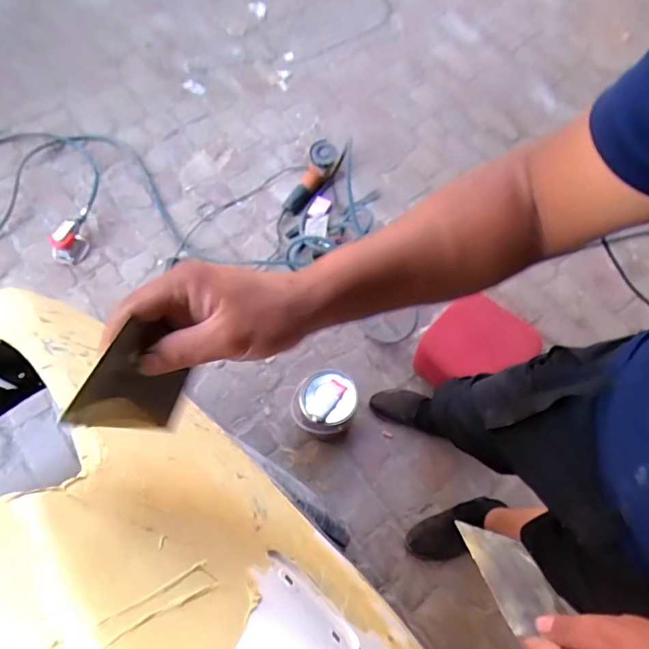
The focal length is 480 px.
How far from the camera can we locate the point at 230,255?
164.3cm

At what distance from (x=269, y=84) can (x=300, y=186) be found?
1.870 feet

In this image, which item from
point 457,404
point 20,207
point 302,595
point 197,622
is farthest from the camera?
point 20,207

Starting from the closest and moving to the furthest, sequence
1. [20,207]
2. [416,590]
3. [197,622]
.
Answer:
[197,622] < [416,590] < [20,207]

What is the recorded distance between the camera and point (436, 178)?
1764mm

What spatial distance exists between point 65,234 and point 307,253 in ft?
2.633

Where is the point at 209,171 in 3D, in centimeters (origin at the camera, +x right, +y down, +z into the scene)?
(-42.2, -56.2, 174.6)

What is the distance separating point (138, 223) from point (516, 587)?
1.620 metres

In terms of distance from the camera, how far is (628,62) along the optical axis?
197.4cm

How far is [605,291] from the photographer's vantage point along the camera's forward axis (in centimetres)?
149.2

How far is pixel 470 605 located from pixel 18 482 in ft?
4.173

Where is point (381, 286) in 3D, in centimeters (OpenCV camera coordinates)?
(4.5, -3.0, 37.8)

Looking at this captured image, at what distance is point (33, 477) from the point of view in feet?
4.468

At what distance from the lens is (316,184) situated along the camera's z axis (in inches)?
65.95

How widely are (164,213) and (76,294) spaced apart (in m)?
0.406

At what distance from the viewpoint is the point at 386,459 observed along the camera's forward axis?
1345 mm

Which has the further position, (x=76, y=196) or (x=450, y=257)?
(x=76, y=196)

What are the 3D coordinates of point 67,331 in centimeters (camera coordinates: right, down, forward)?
(-32.9, 0.9, 61.0)

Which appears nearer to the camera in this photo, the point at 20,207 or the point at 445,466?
the point at 445,466

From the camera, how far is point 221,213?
1676 millimetres

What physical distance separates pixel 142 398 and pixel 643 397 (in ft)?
1.279

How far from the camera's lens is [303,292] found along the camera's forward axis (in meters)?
0.349

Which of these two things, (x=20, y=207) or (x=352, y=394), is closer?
(x=352, y=394)
